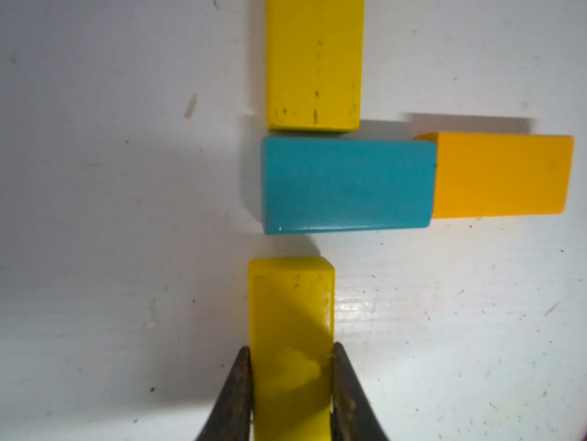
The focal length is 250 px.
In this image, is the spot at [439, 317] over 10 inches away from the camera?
no

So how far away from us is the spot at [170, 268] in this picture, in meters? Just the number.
0.087

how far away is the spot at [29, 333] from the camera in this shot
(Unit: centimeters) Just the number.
8.0

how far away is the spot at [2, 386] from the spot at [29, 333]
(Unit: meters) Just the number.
0.020

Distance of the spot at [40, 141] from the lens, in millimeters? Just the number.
72

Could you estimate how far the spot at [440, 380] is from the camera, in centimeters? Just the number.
11.9

